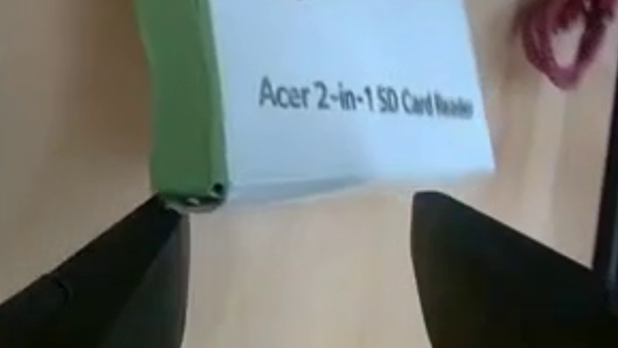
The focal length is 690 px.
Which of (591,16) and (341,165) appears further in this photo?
(591,16)

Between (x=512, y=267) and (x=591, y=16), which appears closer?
(x=512, y=267)

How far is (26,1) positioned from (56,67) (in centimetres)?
1.2

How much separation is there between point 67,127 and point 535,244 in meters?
0.073

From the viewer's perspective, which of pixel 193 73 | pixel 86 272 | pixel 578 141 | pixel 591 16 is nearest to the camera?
pixel 86 272

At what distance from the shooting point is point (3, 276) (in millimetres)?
105

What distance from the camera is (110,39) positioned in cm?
11.7

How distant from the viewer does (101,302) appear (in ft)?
0.224

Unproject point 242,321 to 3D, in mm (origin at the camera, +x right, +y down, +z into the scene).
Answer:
(-14, 30, 145)

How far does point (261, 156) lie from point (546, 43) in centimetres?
15.8

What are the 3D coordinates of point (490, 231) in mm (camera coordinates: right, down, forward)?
(23, 7, 92)

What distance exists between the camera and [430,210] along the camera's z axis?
101mm

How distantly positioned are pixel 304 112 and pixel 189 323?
1.93 inches

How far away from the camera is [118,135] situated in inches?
4.69

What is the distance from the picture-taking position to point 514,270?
0.265 ft

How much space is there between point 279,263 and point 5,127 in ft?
0.228

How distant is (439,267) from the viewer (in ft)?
0.318

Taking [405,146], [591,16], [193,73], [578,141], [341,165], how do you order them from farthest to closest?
[578,141]
[591,16]
[405,146]
[341,165]
[193,73]

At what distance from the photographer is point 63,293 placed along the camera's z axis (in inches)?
2.74

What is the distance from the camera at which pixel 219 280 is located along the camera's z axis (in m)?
0.140

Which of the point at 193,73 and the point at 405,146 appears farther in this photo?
the point at 405,146

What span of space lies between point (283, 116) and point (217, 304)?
0.048 meters

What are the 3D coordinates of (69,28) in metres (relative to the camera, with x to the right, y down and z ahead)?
(-0.040, -0.024, 0.110)
